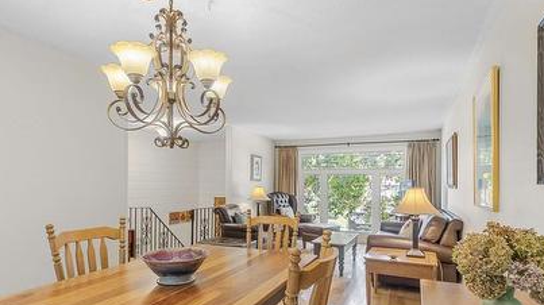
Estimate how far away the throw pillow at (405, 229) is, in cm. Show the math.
Edge pixels: (409, 218), (404, 238)
Actual size ≈ 27.2 cm
Apparent size = √((409 - 404)² + (238 - 218)²) = 21 px
Focal length ≈ 320 px
Depth = focal length · actual size / apparent size = 320 · 27.2 / 21 = 414.5 cm
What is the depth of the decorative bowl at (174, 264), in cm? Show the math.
Edge pixels: (142, 259), (206, 254)
Actual size ≈ 30.0 cm
Apparent size = √((206 - 142)² + (259 - 254)²) = 64 px
Depth = focal length · actual size / apparent size = 320 · 30.0 / 64 = 150.0 cm
